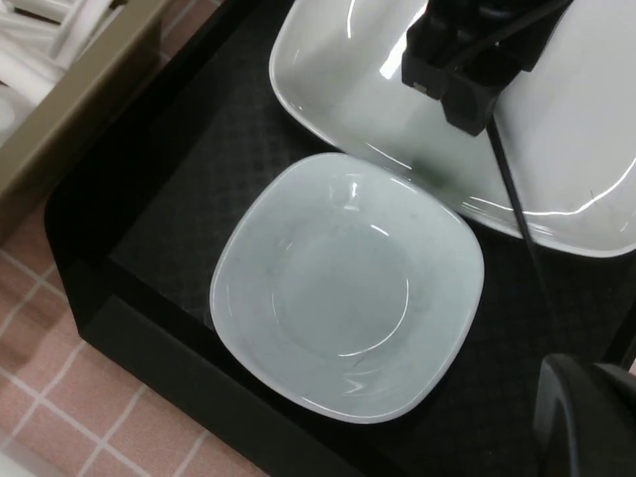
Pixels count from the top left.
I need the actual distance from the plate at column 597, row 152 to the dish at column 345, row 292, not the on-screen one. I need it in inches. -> 6.8 inches.
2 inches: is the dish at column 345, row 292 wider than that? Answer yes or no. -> Yes.
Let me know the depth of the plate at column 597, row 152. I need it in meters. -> 0.356 meters.
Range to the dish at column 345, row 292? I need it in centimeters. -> 32.5 centimeters.
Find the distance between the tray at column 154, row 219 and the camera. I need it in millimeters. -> 332 millimeters.
